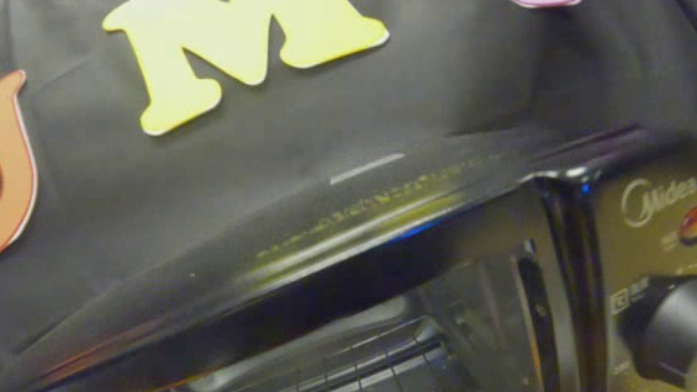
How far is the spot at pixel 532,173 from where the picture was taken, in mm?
76 mm.

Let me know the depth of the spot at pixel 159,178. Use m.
0.485 m.

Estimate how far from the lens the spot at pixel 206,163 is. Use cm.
49.1 cm.

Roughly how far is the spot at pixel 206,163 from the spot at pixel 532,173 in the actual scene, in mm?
471 mm.

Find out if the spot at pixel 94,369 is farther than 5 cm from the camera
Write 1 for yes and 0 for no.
1

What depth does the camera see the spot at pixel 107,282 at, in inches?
18.4 in.

